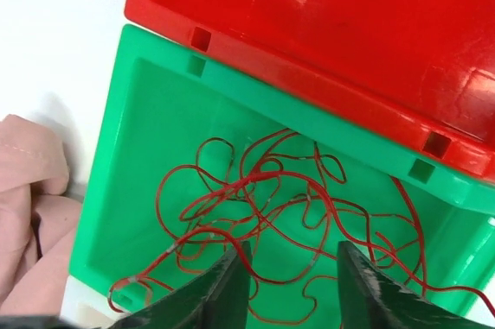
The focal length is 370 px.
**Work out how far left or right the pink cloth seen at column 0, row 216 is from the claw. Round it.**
Left: 19 cm.

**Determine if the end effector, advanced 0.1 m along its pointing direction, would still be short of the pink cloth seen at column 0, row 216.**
No.

